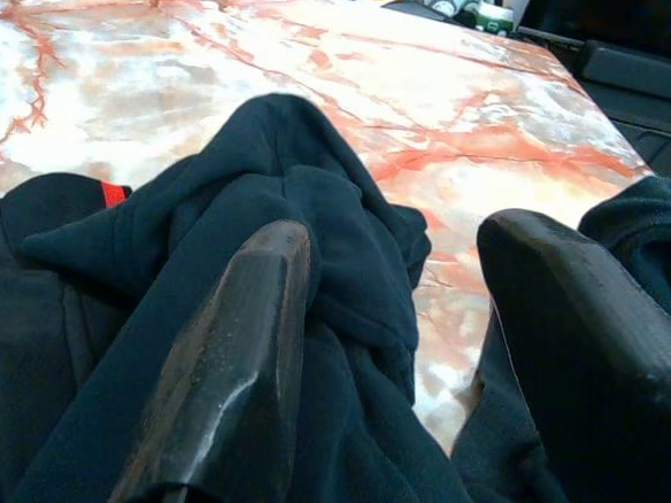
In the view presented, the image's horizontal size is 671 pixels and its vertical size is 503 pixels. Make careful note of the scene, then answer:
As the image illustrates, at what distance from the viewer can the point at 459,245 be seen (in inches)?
11.32

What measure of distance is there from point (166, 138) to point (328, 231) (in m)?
0.19

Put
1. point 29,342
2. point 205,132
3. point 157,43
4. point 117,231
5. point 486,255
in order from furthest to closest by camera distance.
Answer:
point 157,43, point 205,132, point 117,231, point 29,342, point 486,255

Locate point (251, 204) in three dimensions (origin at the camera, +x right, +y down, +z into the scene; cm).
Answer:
(-2.7, -1.5, 14.8)

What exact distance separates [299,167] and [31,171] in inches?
6.56

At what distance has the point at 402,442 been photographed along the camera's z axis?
123mm

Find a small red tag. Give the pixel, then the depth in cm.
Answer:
[113, 193], 22.3 cm

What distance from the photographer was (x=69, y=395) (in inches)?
5.04

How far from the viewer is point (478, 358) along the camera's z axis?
221 mm

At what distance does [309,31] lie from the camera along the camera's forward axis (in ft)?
1.75

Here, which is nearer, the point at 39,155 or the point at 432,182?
the point at 39,155

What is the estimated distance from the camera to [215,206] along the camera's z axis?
0.15m

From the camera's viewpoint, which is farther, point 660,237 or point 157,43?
point 157,43

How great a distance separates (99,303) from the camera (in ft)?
0.51

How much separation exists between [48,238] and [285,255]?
128 millimetres

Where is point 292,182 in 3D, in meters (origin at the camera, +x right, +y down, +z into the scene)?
(-0.016, -0.026, 0.172)

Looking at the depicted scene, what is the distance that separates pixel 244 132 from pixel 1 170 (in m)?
0.15

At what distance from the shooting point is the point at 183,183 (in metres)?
0.16
